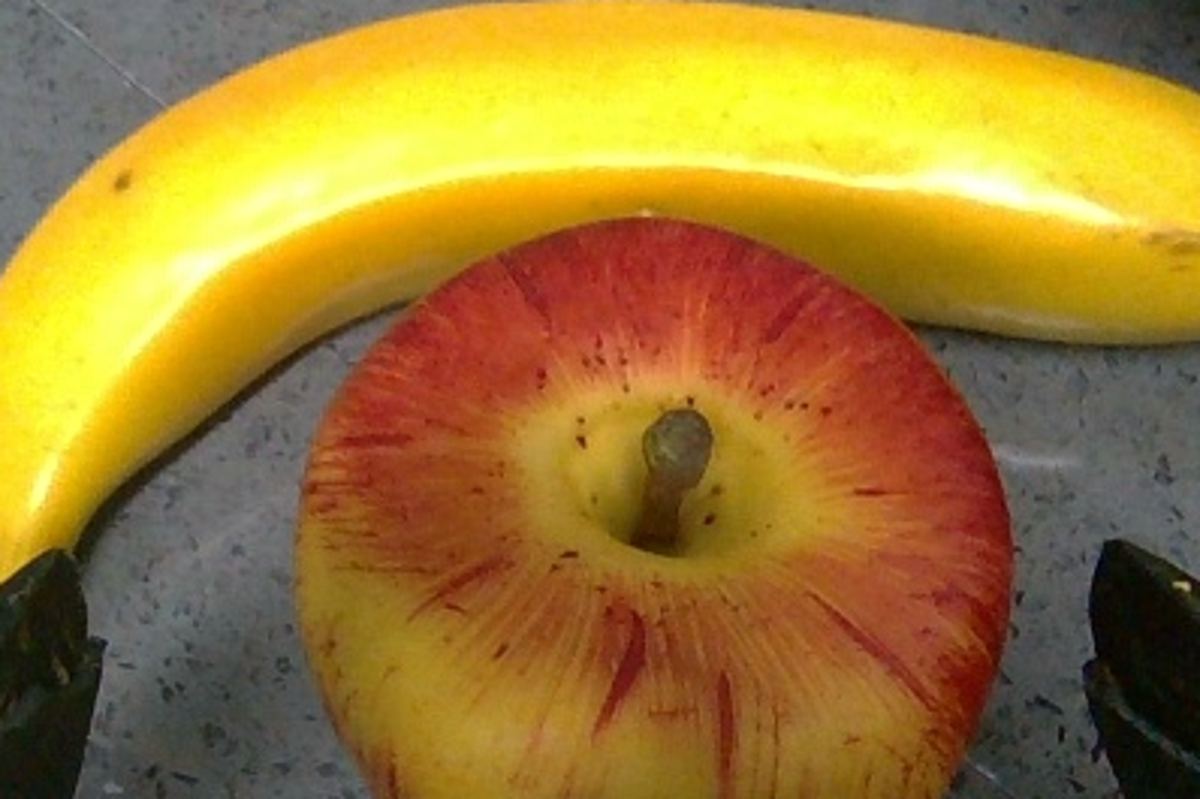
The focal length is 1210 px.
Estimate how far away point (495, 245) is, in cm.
17.0
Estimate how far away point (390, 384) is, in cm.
11.2
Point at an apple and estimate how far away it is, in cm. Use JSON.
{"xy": [652, 541], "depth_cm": 11.1}
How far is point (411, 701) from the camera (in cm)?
9.5
